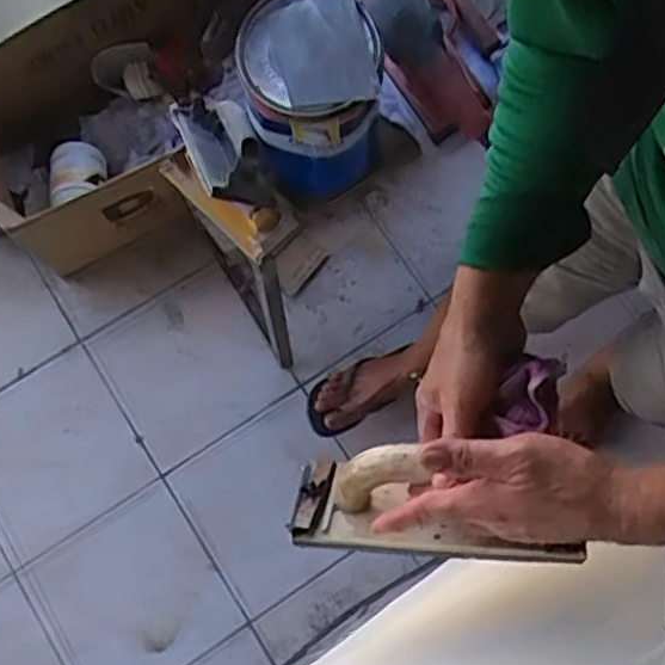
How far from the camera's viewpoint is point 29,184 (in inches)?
55.21

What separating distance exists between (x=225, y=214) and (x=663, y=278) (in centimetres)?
50.4

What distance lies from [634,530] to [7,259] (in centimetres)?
138.1

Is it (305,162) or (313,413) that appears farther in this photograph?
(313,413)

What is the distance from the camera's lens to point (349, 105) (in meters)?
0.829

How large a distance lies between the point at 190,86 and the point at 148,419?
25.70 inches

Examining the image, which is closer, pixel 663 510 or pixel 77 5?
pixel 663 510

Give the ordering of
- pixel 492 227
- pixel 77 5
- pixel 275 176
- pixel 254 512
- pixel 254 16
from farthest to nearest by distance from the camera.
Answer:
pixel 254 512
pixel 77 5
pixel 275 176
pixel 254 16
pixel 492 227

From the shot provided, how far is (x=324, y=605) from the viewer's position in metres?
1.358

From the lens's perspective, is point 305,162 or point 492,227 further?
point 305,162

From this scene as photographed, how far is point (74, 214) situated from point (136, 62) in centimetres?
34.2

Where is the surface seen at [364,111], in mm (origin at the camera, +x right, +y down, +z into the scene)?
(37, -251, 862)

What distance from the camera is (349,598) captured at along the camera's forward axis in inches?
53.76

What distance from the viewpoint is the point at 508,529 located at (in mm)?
494

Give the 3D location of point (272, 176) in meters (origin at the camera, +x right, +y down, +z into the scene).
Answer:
(-0.074, -0.195, 0.947)

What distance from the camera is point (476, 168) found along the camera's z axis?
5.173ft

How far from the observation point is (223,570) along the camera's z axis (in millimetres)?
1380

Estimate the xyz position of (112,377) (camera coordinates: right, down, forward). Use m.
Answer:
(-0.416, 0.086, 1.446)

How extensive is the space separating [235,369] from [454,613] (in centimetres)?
85.5

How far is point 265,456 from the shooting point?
55.94 inches

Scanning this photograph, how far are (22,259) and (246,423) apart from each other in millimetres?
556

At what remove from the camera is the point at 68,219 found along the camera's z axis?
1.245 meters

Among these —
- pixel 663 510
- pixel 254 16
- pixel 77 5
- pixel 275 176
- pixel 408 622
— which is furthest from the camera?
pixel 77 5
